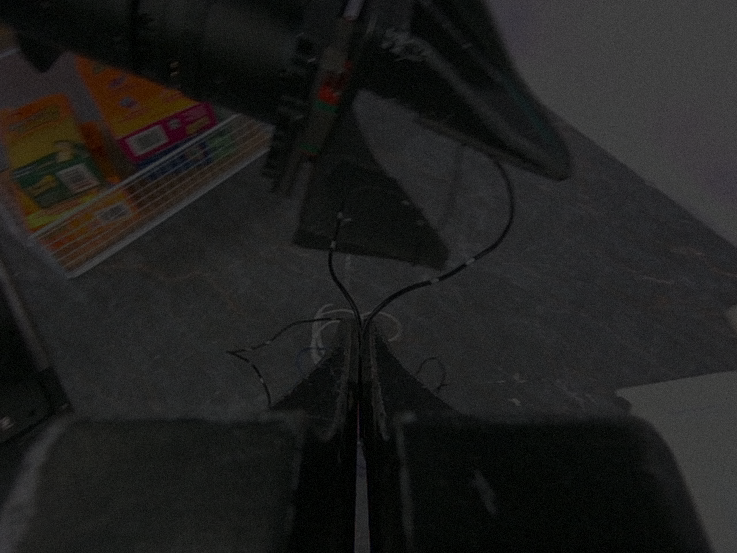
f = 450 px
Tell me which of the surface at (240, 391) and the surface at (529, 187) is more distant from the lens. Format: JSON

{"result": "surface at (529, 187)"}

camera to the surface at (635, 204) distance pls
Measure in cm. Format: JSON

{"result_cm": 56.8}

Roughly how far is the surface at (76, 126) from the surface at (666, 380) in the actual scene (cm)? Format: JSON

{"result_cm": 67.9}

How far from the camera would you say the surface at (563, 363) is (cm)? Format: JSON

{"result_cm": 46.7}

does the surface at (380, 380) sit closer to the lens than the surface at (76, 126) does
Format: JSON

{"result": true}

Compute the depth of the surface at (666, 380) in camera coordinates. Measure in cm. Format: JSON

{"result_cm": 45.9}

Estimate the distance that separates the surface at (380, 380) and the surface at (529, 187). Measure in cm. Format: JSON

{"result_cm": 54.5}

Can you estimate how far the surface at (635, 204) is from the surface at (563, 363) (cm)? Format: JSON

{"result_cm": 24.9}

